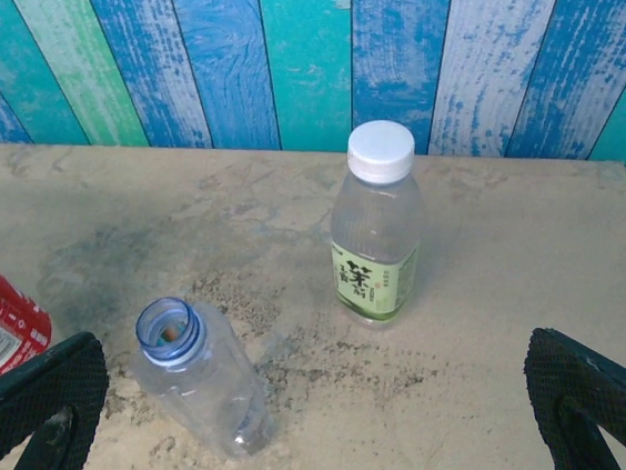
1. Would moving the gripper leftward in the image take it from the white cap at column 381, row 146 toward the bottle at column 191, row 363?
yes
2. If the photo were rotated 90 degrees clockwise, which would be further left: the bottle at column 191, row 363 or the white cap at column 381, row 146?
the bottle
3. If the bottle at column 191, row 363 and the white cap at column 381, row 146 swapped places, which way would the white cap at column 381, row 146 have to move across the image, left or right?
left
